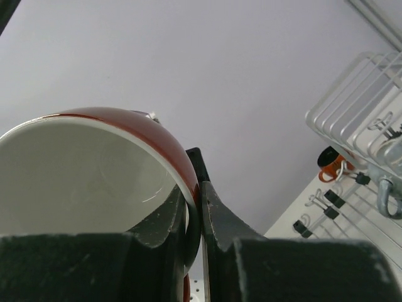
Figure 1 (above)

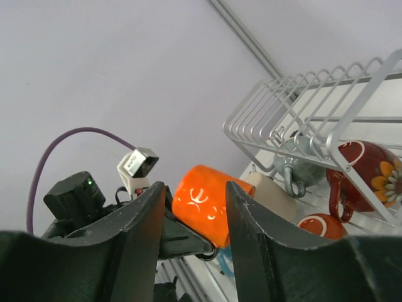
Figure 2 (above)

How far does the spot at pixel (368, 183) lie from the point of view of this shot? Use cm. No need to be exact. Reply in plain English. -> 35 cm, roughly.
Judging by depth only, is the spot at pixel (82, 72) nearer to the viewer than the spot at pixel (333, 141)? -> no
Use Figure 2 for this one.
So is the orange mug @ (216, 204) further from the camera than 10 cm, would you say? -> yes
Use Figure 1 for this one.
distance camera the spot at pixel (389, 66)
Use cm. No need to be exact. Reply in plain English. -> Its depth is about 39 cm.
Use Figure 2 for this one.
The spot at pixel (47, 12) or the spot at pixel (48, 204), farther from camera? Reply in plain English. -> The spot at pixel (47, 12) is further away.
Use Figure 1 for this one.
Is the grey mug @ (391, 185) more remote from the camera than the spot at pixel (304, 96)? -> no
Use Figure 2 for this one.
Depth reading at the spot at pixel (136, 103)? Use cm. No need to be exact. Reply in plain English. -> The camera is 74 cm from the spot at pixel (136, 103).
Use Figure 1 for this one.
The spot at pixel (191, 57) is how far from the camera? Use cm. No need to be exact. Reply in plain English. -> The spot at pixel (191, 57) sits about 68 cm away.
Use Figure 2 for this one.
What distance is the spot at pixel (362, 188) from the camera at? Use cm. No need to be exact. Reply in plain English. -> Close to 28 cm.
